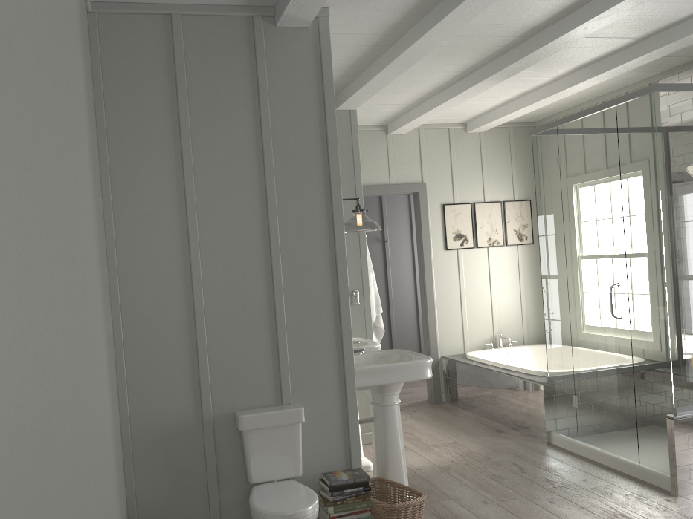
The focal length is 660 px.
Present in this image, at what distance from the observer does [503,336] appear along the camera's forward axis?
21.9 ft

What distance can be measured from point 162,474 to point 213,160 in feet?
5.07

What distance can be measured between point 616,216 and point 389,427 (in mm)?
1951

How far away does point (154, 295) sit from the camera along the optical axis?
3.10 m

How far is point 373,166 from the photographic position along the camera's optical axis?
6440 millimetres

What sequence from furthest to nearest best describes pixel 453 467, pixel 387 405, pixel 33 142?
pixel 453 467 > pixel 387 405 > pixel 33 142

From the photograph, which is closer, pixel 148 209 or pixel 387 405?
pixel 148 209

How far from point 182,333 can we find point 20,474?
8.27ft

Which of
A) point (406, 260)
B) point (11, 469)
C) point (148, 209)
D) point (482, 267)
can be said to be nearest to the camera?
point (11, 469)

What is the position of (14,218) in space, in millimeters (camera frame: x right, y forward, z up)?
(-388, 747, 48)

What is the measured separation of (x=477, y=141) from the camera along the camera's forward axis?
6793 mm

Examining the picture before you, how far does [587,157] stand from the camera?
4.47 metres

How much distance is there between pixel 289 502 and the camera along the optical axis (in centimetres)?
287

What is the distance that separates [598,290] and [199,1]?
306 centimetres

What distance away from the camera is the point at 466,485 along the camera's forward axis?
4.19m

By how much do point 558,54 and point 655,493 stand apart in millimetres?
2871

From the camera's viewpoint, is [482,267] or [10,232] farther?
[482,267]

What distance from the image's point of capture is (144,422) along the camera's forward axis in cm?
307

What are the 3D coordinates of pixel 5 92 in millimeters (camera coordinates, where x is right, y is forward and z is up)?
(-402, 757, 198)

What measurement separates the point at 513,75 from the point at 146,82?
267 centimetres

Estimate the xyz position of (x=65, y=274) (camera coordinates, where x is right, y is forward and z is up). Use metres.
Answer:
(-0.54, 1.24, -0.03)

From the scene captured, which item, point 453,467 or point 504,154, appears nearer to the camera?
point 453,467

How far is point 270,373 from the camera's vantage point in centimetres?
326
